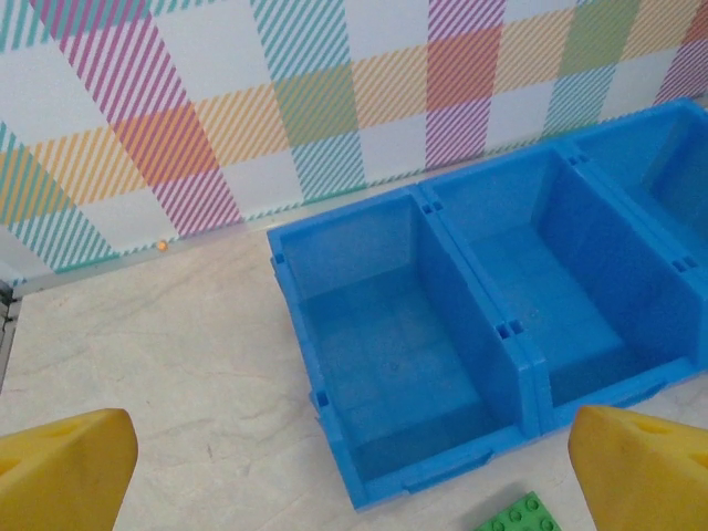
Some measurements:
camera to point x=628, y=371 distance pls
Approx. 0.396 m
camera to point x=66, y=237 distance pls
Approx. 0.535 m
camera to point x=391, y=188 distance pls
Approx. 0.601 m
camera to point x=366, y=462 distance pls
Approx. 0.379 m
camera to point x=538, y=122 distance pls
Approx. 0.595 m
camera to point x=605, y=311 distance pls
Approx. 0.423 m
